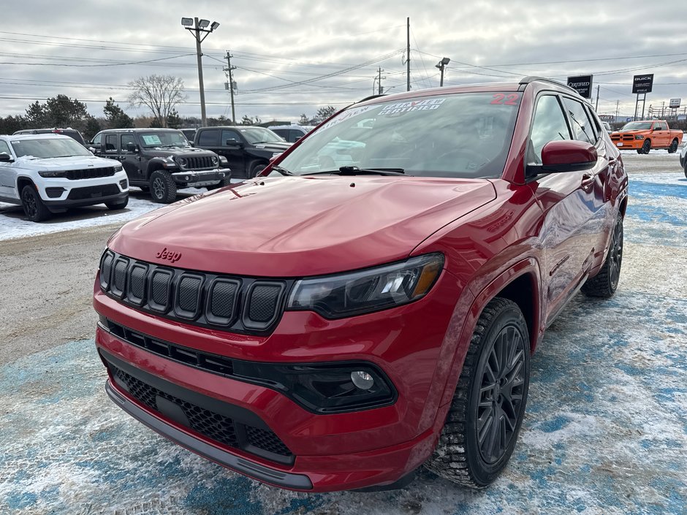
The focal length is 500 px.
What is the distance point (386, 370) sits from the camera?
5.14 feet

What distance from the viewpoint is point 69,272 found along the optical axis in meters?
5.83

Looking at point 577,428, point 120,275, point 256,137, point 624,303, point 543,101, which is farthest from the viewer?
point 256,137

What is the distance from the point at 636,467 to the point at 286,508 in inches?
61.7

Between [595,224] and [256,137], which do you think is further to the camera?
[256,137]

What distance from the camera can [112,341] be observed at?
2086 mm

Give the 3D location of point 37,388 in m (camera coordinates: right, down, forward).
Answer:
(-1.92, 0.82, 3.12)

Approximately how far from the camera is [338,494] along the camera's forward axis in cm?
214

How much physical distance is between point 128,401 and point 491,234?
5.51 ft

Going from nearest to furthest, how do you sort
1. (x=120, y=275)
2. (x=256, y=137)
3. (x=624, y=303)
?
1. (x=120, y=275)
2. (x=624, y=303)
3. (x=256, y=137)

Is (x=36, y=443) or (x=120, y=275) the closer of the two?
(x=120, y=275)

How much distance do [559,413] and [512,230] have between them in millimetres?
1192

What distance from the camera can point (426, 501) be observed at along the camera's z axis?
6.79 feet

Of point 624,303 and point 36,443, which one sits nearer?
point 36,443

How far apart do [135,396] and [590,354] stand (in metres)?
2.82

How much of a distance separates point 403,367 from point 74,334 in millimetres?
3342

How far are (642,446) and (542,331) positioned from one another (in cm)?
69

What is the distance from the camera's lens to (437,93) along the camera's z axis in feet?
10.3

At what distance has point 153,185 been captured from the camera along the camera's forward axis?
38.3 feet

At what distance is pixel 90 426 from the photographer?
8.79 ft

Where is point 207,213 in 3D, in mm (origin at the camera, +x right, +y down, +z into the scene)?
(-598, -192, 2180)

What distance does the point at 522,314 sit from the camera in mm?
2352

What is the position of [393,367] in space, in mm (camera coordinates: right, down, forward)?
(158, 347, 1573)
